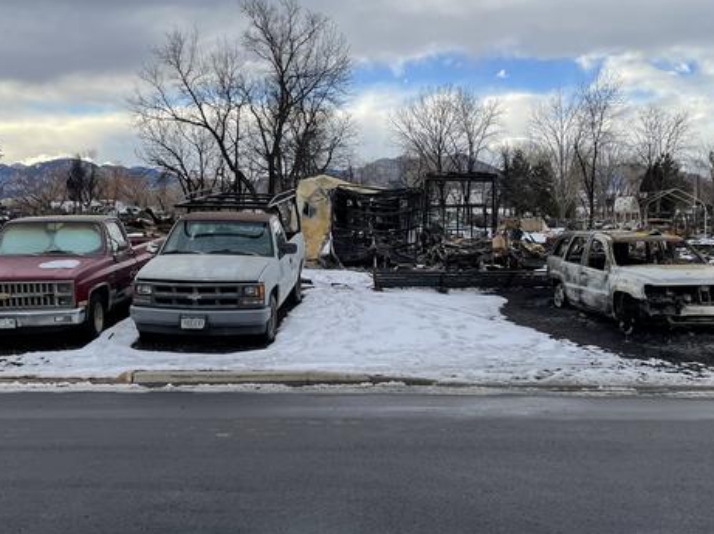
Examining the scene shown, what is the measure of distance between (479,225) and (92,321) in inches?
829

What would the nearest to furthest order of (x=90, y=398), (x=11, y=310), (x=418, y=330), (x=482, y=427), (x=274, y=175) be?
(x=482, y=427) → (x=90, y=398) → (x=11, y=310) → (x=418, y=330) → (x=274, y=175)

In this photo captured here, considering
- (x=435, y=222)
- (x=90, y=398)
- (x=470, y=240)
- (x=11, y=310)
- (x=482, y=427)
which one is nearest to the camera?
(x=482, y=427)

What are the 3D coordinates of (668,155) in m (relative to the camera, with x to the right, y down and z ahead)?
(27.36, -9.80, 66.88)

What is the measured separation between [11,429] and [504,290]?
1194cm

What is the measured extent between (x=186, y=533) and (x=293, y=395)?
155 inches

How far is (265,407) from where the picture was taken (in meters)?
7.55

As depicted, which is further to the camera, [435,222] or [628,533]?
[435,222]

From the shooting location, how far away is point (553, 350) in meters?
10.9

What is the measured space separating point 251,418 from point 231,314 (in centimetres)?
324

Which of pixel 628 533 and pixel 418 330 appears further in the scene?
pixel 418 330

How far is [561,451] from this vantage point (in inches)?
237

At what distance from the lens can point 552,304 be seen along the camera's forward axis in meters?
15.2

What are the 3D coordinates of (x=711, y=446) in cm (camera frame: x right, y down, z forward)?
(287, 145, 620)

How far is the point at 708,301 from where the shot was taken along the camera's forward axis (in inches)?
436

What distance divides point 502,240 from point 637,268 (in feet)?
27.1

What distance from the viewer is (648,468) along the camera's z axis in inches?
220

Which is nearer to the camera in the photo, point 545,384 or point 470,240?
point 545,384

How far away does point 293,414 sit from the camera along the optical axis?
7.27m

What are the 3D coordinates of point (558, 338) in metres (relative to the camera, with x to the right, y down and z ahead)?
(3.09, 1.09, 11.74)

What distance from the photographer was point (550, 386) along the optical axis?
8.99 m

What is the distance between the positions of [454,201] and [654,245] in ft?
49.9

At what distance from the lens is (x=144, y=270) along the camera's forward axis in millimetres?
10565
